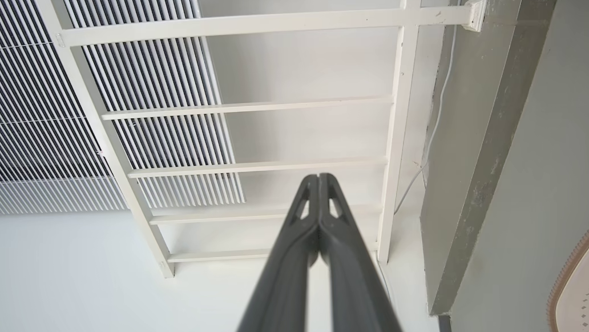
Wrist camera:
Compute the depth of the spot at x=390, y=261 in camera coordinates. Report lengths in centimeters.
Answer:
104.5 centimeters.
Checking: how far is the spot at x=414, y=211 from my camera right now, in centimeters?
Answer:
105.5 centimeters.
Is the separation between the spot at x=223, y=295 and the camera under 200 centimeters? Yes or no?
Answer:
Yes.
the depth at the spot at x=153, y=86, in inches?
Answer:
29.6 inches.
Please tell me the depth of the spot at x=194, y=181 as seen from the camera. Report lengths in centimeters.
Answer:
94.5 centimeters.
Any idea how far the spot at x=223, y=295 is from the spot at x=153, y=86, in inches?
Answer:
29.1 inches.
